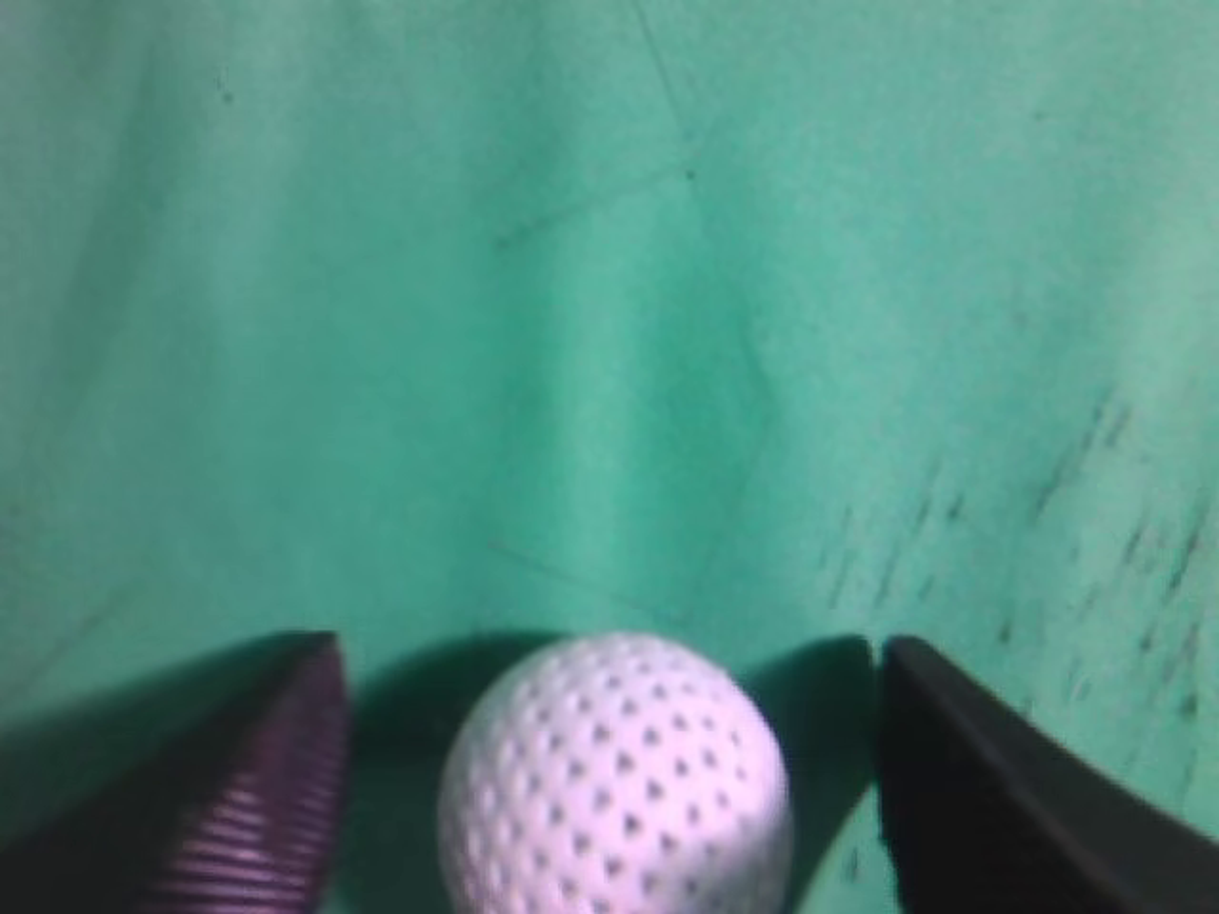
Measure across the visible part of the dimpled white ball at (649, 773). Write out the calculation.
Real size ~ 3.9 cm
Edge pixels: (442, 773), (787, 773)
Size in pixels = 787 - 442 = 345 px
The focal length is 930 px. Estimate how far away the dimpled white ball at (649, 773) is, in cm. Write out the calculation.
Depth = focal length * real size / size in pixels = 930 * 3.9 / 345 = 10.5 cm
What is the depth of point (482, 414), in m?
0.132
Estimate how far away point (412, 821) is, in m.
0.132
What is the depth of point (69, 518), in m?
0.130
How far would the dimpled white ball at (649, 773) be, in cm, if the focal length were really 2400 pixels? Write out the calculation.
Depth = focal length * real size / size in pixels = 2400 * 3.9 / 345 = 27.1 cm
